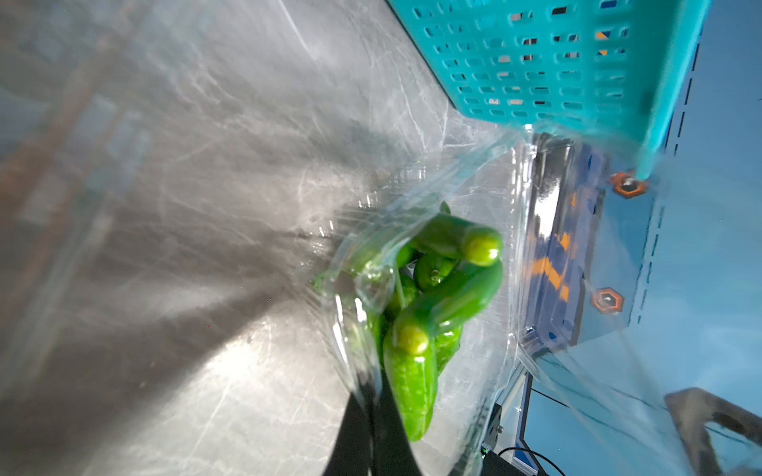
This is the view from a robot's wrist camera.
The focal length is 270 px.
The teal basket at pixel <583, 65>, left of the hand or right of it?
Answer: Right
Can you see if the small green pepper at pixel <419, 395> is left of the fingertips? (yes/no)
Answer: No
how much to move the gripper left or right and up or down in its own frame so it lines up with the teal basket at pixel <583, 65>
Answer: Right 8.3 cm, up 9.6 cm
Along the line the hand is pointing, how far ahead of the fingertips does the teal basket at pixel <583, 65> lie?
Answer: 5.9 cm
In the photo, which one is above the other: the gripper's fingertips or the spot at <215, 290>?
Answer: The spot at <215, 290>
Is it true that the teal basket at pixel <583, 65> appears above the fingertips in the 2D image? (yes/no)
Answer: Yes
